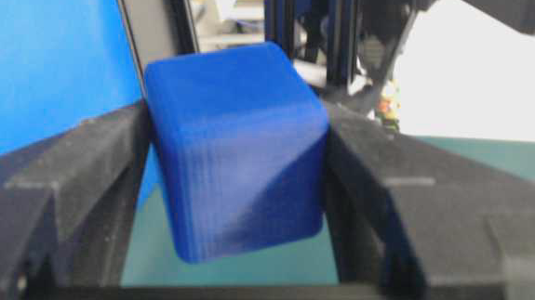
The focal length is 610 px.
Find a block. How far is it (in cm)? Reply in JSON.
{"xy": [237, 144], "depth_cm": 13.2}
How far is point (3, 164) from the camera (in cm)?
10.1
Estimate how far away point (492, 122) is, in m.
3.04
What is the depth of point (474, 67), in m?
2.94
